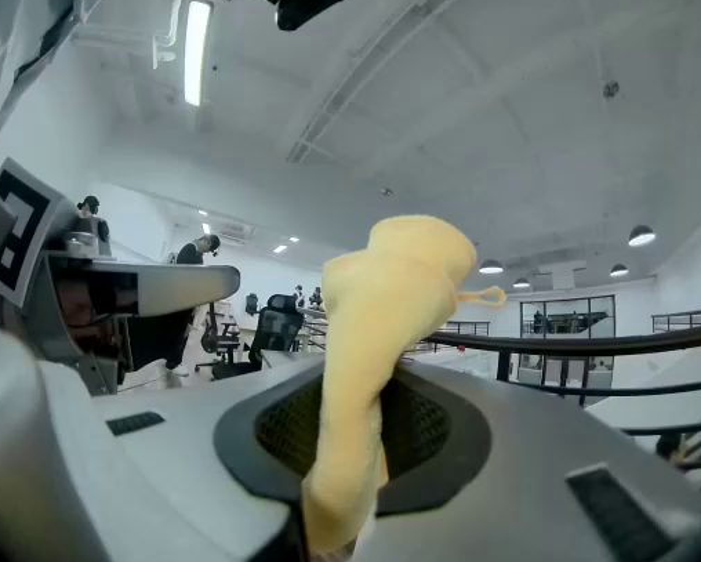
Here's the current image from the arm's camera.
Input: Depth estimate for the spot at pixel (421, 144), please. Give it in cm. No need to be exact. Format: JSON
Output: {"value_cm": 258}
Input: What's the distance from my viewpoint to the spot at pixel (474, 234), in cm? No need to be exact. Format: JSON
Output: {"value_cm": 490}
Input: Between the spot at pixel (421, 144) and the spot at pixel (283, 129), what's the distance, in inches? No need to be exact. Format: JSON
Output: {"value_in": 81}
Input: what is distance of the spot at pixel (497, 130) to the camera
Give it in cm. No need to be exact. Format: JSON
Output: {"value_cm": 201}
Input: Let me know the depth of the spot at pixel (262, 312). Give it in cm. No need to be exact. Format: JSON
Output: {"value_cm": 204}
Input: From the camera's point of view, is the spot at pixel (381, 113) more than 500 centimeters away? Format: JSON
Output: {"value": false}
